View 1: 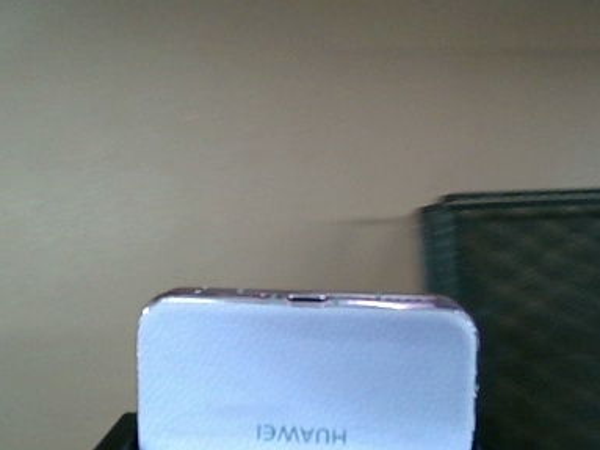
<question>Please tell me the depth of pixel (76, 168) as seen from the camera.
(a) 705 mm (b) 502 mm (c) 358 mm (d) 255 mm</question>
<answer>c</answer>
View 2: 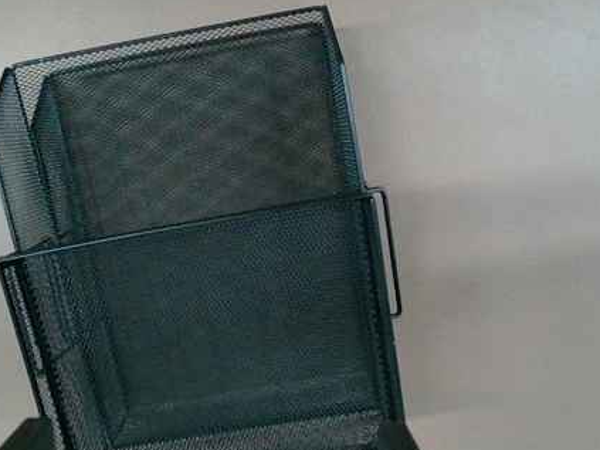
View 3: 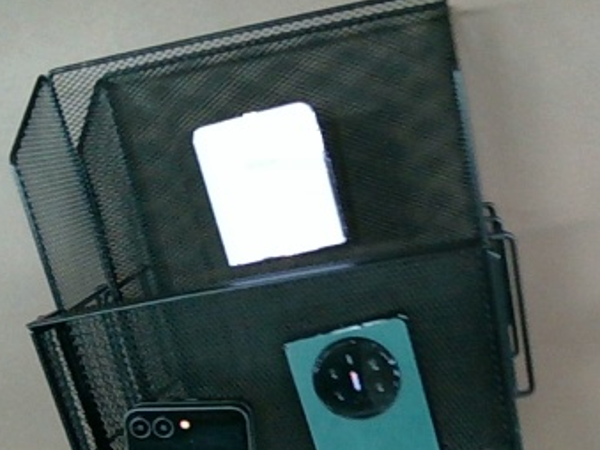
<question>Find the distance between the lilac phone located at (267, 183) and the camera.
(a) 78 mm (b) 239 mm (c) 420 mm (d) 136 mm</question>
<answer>c</answer>
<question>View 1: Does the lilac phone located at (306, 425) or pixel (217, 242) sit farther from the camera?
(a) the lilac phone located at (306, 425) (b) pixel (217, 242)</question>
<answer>b</answer>
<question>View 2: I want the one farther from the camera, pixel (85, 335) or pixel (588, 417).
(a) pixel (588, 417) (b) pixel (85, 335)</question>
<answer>a</answer>
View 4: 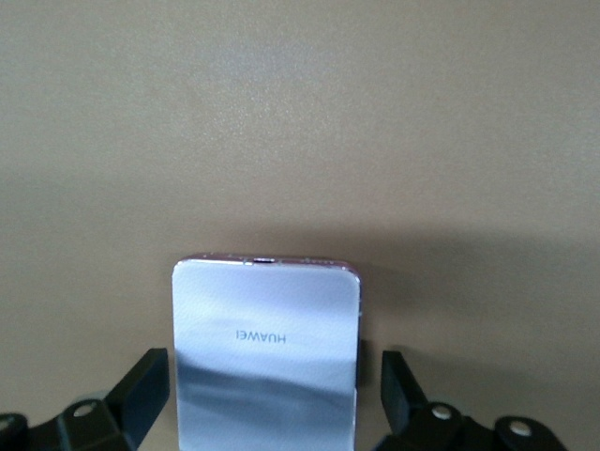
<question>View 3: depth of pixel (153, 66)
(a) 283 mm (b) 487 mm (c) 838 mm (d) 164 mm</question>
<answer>b</answer>
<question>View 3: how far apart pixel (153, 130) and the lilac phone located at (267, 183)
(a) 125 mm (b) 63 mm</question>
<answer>a</answer>
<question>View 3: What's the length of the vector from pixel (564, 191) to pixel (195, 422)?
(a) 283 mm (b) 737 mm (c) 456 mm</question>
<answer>a</answer>
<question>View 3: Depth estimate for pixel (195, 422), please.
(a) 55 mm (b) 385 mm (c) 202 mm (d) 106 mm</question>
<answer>b</answer>
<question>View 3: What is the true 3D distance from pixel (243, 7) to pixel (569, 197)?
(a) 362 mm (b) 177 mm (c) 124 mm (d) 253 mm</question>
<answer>d</answer>
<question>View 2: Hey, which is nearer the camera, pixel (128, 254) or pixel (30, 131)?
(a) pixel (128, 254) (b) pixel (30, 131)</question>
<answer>b</answer>
